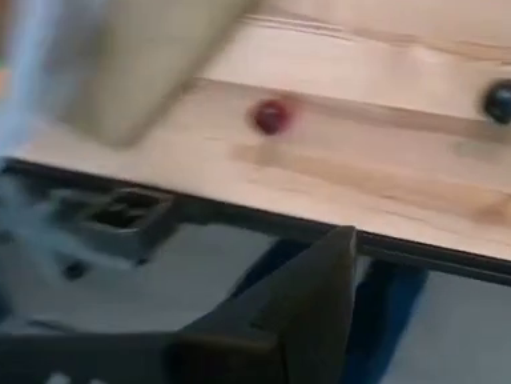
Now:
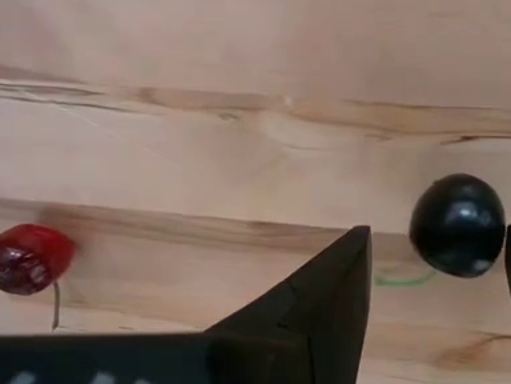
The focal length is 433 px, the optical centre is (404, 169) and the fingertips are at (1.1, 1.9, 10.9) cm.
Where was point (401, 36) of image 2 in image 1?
[486, 11]
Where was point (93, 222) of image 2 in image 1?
[305, 103]
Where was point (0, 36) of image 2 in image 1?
[304, 1]
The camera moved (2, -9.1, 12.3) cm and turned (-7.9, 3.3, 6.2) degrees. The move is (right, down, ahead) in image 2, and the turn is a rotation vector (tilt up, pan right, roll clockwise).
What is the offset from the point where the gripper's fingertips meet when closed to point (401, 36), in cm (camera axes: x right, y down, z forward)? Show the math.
In image 1: (486, 11)
Lens distortion: small
Without the rotation = (486, 11) rotated by (7.9, -3.3, -6.2) degrees = (443, -66)
Disparity in y = -66 - 36 = -102 px
Pixels from centre = -66 - 169 = -235 px
Depth = (focal length · move down - pixels from centre · move ahead) / disparity = (433 · (-9.1) - (-235) · 12.3) / (-102) = (-3940.3 - (-2890.5)) / (-102) = -1049.8 / (-102) = 10.3 cm
Right of the camera = (x - centre x) · depth / focal length = (401 - 404) · 10.3 / 433 = -0.1 cm
Down from the camera = (y - centre y) · depth / focal length = (36 - 169) · 10.3 / 433 = -3.2 cm
From the fingertips = (right, down, depth) - fingertips = (-0.1, -3.2, 10.3) - (1.1, 1.9, 10.9) = (-1.2, -5.1, -0.6) cm
Would closing now pinch that exact spot? no
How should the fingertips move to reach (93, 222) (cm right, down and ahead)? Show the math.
In image 1: (305, 103)
Lens distortion: small
Without the rotation = (305, 103) rotated by (7.9, -3.3, -6.2) degrees = (265, 52)
Disparity in x = 265 - 93 = 172 px
Pixels from centre = 265 - 404 = -139 px
Depth = (focal length · move right - pixels from centre · move ahead) / disparity = (433 · 2 - (-139) · 12.3) / 172 = (866 - (-1709.7)) / 172 = 2575.7 / 172 = 15.0 cm
Right of the camera = (x - centre x) · depth / focal length = (93 - 404) · 15.0 / 433 = -10.8 cm
Down from the camera = (y - centre y) · depth / focal length = (222 - 169) · 15.0 / 433 = 1.8 cm
From the fingertips = (right, down, depth) - fingertips = (-10.8, 1.8, 15.0) - (1.1, 1.9, 10.9) = (-11.9, -0.1, 4.1) cm
Would closing now pinch that exact spot? no
